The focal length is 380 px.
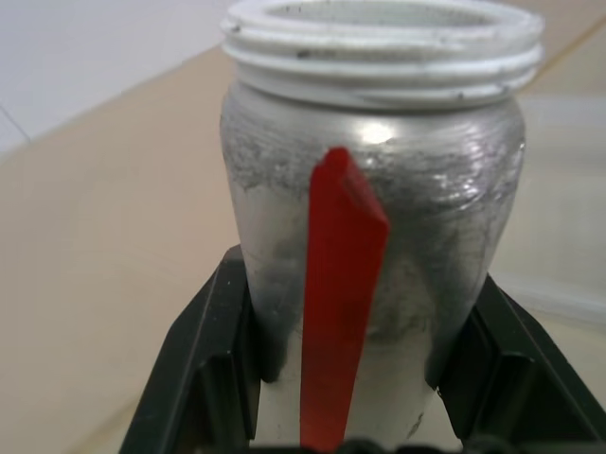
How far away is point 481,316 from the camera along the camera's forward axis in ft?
0.21

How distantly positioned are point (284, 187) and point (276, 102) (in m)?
0.01

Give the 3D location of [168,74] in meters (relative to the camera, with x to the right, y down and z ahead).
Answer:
(-0.183, -0.210, 0.504)

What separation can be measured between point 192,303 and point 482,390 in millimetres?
53

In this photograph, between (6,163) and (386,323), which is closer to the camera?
(386,323)

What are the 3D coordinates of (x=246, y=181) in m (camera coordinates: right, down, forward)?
(-0.009, -0.007, 0.058)

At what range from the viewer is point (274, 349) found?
0.07 m

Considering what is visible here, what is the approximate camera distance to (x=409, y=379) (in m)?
0.07

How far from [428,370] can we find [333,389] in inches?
0.70

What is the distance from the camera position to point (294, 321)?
0.06 m

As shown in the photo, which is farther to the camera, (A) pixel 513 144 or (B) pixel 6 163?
(B) pixel 6 163

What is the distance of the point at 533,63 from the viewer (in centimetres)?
5.3

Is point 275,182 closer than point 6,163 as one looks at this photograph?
Yes

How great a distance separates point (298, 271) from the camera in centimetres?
5.7

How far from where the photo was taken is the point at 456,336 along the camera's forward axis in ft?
0.22

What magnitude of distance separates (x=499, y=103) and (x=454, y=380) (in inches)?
1.96

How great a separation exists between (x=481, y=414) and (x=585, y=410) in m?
0.02

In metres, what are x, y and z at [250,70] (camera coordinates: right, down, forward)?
(-0.008, -0.023, 0.055)

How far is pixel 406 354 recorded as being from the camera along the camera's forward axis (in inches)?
2.45

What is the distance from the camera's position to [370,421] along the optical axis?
0.236ft
